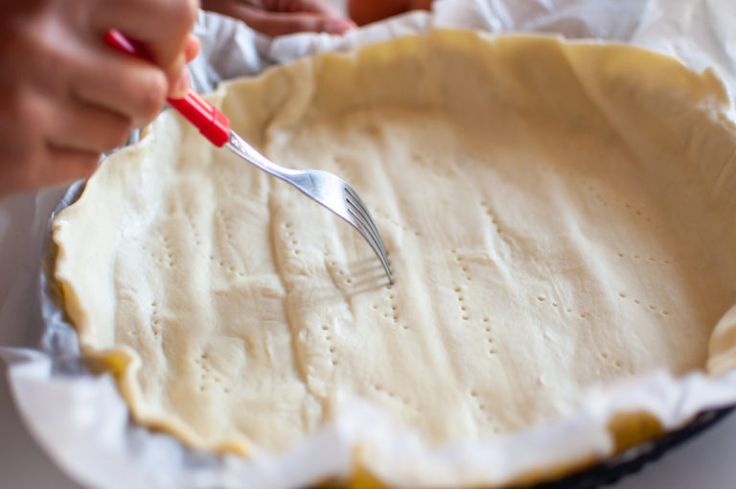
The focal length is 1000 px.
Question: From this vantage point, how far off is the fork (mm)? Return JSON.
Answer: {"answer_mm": 483}

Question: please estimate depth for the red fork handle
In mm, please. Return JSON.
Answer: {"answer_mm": 435}

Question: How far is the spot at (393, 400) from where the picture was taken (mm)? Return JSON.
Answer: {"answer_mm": 434}

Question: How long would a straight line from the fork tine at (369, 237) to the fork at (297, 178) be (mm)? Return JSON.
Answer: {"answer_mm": 46}

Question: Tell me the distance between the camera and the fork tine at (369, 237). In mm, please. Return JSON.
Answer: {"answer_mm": 493}

